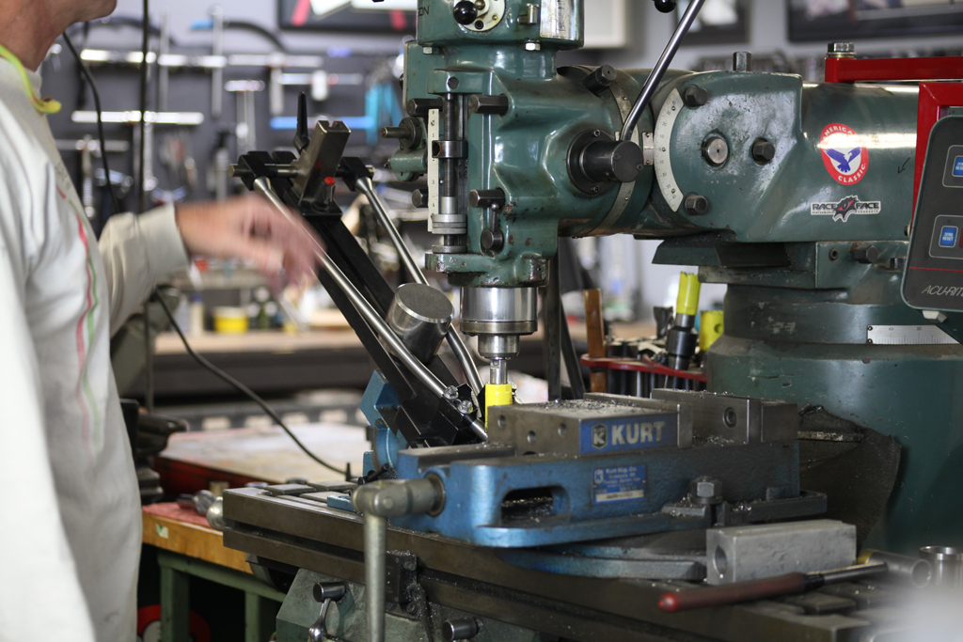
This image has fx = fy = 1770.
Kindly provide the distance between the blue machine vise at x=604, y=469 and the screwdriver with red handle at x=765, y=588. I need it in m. 0.19 m
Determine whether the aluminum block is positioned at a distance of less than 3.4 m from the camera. yes
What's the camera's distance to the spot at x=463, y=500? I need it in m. 1.58 m
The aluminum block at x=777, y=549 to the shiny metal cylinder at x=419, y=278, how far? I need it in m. 0.75 m
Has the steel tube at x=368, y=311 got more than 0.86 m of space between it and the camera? yes
